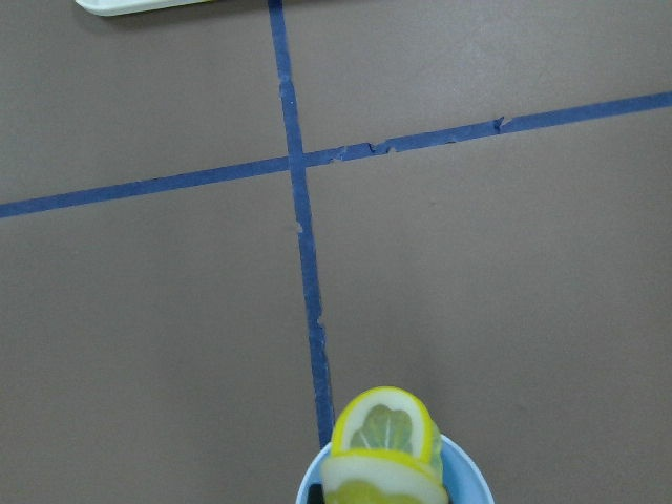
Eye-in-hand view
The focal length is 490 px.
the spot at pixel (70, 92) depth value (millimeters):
344
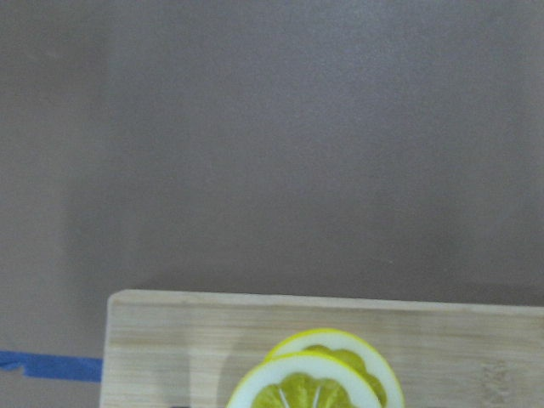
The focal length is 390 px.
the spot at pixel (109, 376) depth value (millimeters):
161
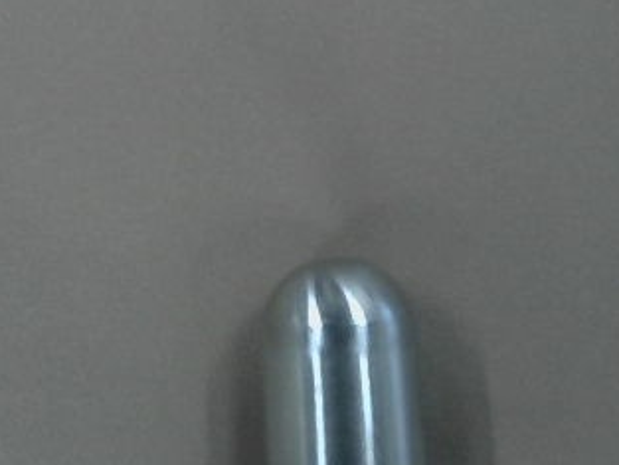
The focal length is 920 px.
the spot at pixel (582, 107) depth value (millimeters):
160
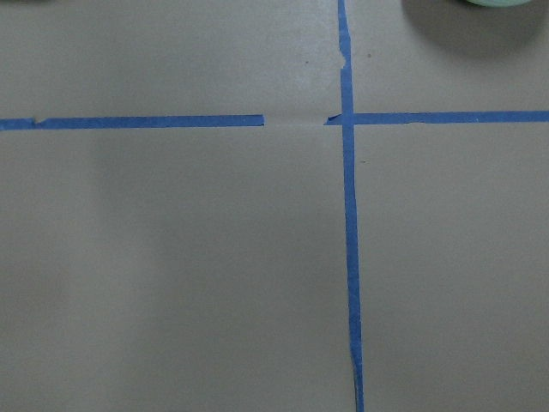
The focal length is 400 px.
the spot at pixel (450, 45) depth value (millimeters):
349
